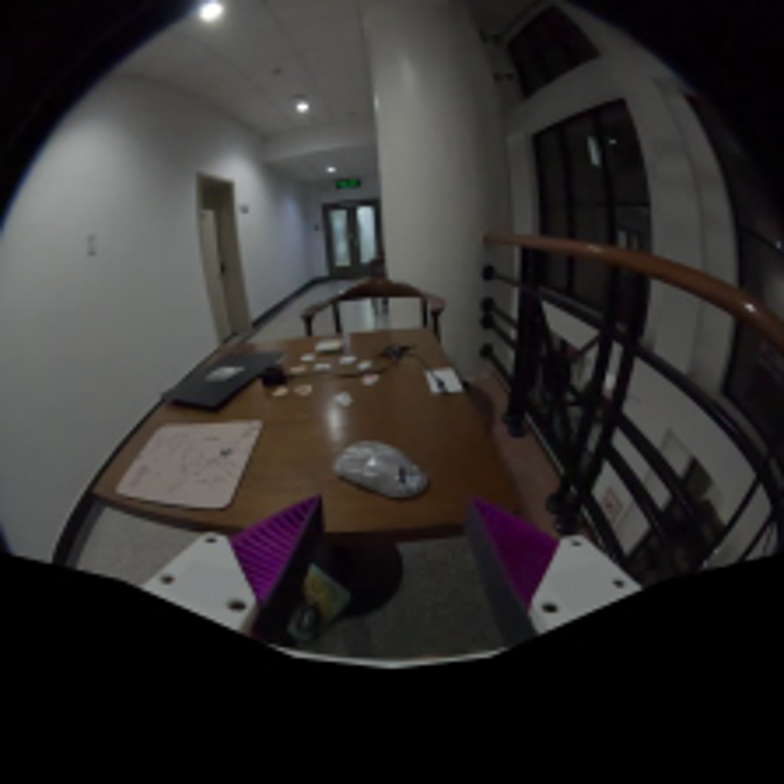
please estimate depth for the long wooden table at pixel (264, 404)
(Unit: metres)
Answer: 0.586 m
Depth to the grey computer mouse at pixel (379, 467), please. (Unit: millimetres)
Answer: 371 mm
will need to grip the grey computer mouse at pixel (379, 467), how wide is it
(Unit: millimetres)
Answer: 64 mm
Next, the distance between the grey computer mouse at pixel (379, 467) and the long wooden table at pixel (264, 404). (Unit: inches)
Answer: 13.1 in
